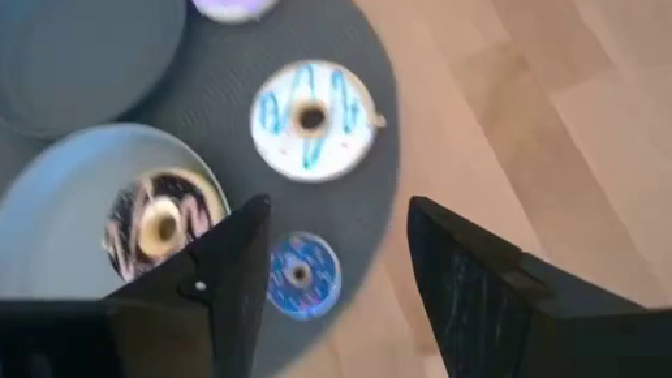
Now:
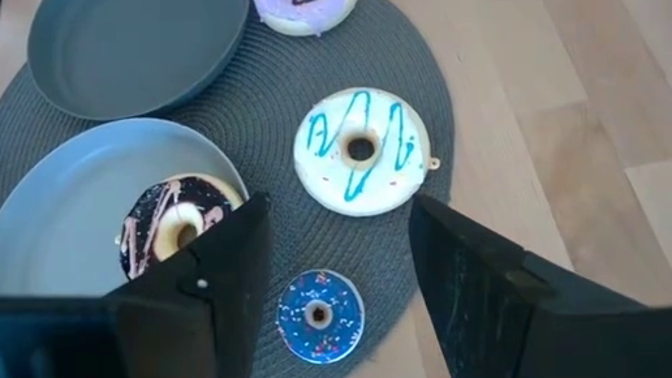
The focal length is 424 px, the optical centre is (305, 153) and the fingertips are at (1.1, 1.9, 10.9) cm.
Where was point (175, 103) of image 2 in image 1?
[132, 105]
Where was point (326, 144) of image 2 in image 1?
[279, 120]
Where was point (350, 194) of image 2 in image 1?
[309, 162]
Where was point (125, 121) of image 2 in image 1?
[88, 132]
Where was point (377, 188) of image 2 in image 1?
[331, 152]
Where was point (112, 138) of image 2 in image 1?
[79, 150]
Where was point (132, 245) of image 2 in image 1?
[118, 246]
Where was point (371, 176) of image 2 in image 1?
[324, 143]
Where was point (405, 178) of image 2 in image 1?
[354, 138]
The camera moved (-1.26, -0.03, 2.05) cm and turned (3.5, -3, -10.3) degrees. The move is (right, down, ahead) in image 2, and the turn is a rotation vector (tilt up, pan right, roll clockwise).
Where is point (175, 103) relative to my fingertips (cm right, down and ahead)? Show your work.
Match in image 1: (132, 105)
Lens distortion: small
With the camera's turn undone = (132, 105) rotated by (-3.5, 3, 10.3) degrees = (167, 104)
Shift in x = 167 - 175 = -8 px, too small to triangulate
Depth by eye ≈ 30.6 cm
Right of the camera = (x - centre x) · depth / focal length = (175 - 305) · 30.6 / 424 = -9.4 cm
Down from the camera = (y - centre y) · depth / focal length = (103 - 153) · 30.6 / 424 = -3.6 cm
Offset = (right, down, depth) - fingertips = (-9.4, -3.6, 30.6) - (1.1, 1.9, 10.9) = (-10.5, -5.5, 19.7) cm
Between the fingers? no
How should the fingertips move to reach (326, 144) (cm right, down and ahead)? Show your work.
Match in image 1: (279, 120)
Lens distortion: small
With the camera's turn undone = (279, 120) rotated by (-3.5, 3, 10.3) degrees = (305, 144)
Shift in x = 305 - 326 = -21 px
Pixels from centre = 305 - 305 = 0 px
Depth = (focal length · move right - pixels from centre · move ahead) / shift = (424 · (-1.26) - 0 · 2.05) / (-21) = (-534.24 - 0) / (-21) = -534.24 / (-21) = 25.4 cm
Right of the camera = (x - centre x) · depth / focal length = (326 - 305) · 25.4 / 424 = 1.3 cm
Down from the camera = (y - centre y) · depth / focal length = (144 - 153) · 25.4 / 424 = -0.5 cm
Offset = (right, down, depth) - fingertips = (1.3, -0.5, 25.4) - (1.1, 1.9, 10.9) = (0.2, -2.4, 14.5) cm
Between the fingers? no
